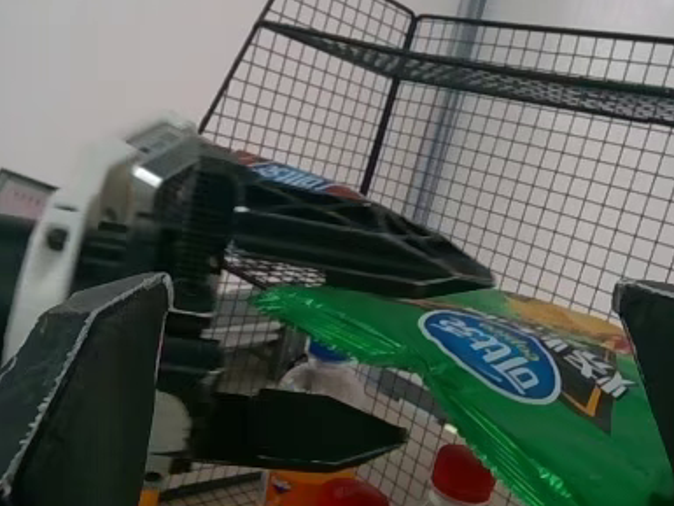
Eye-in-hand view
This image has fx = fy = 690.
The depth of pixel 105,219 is 6 in.
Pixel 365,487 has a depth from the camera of 10 in.
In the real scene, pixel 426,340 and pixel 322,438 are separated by 2 in, point to point.
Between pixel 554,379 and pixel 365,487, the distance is 5 in.
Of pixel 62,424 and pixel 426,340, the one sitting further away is pixel 426,340.
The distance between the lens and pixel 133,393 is 3 in.
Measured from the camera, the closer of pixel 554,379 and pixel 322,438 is pixel 554,379.
